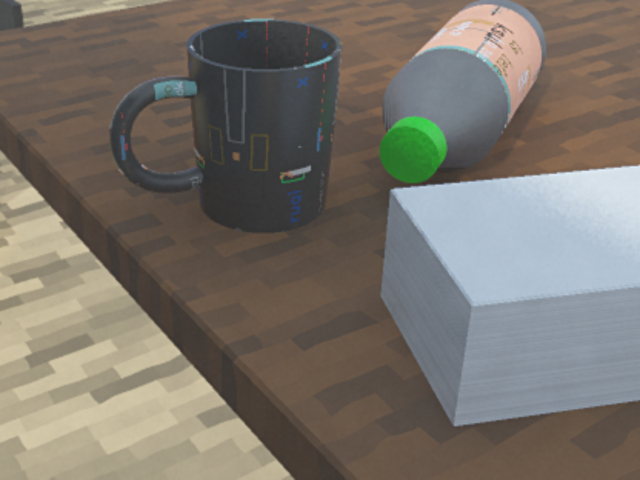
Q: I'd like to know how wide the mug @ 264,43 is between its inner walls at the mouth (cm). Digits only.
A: 7
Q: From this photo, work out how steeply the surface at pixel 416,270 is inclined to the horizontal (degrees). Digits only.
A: 90
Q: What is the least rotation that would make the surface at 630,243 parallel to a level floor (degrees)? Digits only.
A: 0
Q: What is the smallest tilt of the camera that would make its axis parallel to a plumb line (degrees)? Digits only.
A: 58
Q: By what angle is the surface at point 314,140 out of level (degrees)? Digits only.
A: 87
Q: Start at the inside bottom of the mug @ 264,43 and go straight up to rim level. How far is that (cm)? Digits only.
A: 8
